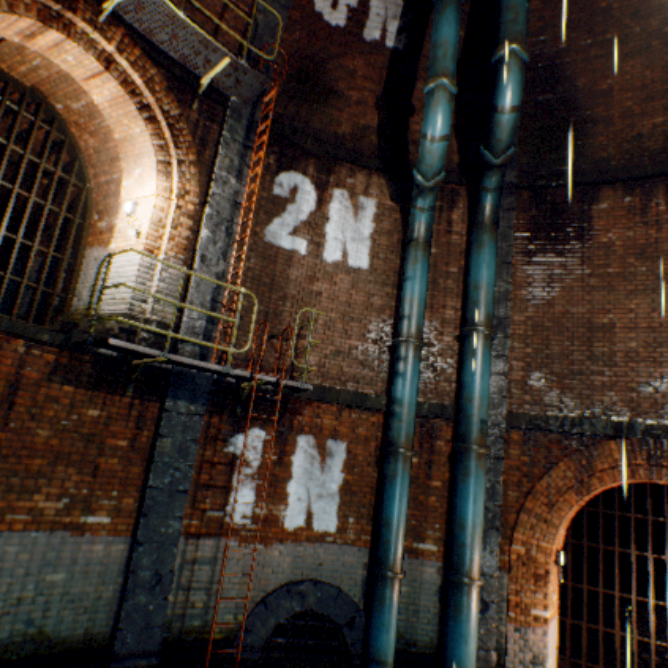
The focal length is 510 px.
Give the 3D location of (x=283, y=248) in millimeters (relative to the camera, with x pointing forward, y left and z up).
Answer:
(9671, 969, 1639)

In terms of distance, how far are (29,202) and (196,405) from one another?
16.7 ft

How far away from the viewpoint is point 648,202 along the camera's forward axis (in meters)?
9.63

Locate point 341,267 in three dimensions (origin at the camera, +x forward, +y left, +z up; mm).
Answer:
(10048, -157, 1325)

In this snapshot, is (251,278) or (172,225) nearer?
(172,225)

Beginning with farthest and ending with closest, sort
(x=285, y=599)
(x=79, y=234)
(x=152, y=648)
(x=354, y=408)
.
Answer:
(x=79, y=234) > (x=354, y=408) > (x=285, y=599) > (x=152, y=648)

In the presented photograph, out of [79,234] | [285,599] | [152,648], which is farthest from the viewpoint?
[79,234]

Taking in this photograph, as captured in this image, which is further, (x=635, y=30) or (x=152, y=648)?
(x=635, y=30)

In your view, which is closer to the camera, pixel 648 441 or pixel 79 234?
pixel 648 441

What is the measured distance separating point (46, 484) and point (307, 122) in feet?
26.2

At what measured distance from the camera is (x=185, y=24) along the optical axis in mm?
7816

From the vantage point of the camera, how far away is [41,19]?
6938 millimetres

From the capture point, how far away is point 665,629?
16531 mm

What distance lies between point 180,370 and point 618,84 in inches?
404

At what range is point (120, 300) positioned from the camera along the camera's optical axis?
8.05 metres

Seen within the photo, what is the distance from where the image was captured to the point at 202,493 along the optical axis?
8.28 meters

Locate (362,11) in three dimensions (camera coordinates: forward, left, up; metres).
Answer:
(10.67, -0.60, 6.86)

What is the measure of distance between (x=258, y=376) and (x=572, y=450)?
5737 millimetres

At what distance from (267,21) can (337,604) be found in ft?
35.3

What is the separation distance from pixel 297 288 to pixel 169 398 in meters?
3.16

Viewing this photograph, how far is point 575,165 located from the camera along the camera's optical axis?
34.2 feet

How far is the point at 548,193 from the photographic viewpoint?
1045 centimetres

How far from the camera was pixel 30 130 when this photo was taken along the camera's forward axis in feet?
31.2
